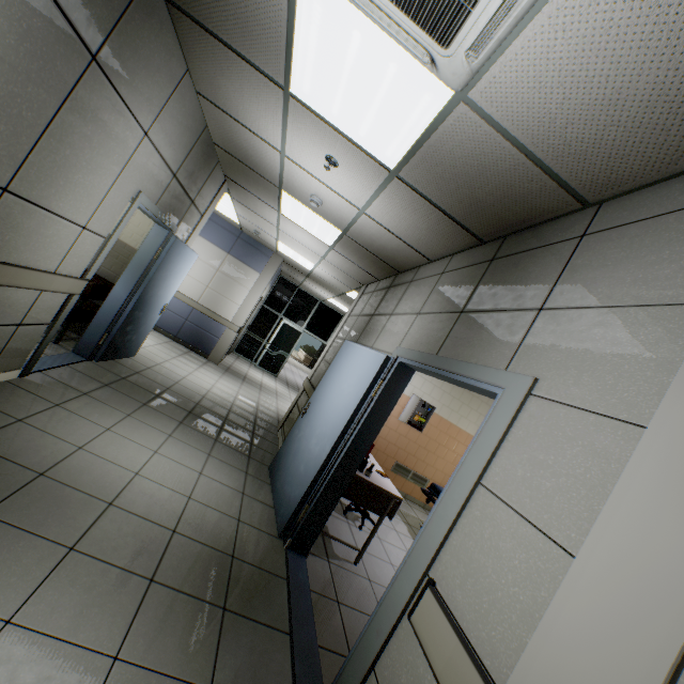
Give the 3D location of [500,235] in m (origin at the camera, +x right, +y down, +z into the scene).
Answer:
(1.27, -0.85, 2.74)

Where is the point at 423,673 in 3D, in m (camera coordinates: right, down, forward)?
(0.32, 1.31, 1.35)

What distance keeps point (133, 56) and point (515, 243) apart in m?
3.07

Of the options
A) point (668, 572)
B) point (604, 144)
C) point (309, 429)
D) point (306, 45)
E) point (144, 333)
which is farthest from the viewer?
point (144, 333)

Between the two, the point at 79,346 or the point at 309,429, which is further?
the point at 79,346

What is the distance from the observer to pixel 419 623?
4.68 feet

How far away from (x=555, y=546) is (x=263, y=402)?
7282mm

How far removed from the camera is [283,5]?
1893 millimetres

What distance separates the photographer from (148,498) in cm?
279

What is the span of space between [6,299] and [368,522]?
15.5 feet

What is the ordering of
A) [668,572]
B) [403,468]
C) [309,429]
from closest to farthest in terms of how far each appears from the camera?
1. [668,572]
2. [309,429]
3. [403,468]

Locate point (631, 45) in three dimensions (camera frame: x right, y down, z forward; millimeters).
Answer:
(1042, -1069, 1232)

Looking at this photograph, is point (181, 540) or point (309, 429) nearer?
point (181, 540)

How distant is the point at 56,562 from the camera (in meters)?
1.90

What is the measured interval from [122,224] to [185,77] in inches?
59.2

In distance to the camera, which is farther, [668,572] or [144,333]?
[144,333]

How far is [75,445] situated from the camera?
9.50ft

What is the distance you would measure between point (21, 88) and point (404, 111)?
2.15m

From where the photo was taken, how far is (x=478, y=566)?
1.39 metres

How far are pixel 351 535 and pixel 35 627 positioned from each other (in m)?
3.21

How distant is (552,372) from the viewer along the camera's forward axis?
5.25 ft

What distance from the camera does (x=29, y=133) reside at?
205 centimetres

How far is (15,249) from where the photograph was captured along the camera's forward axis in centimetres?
245
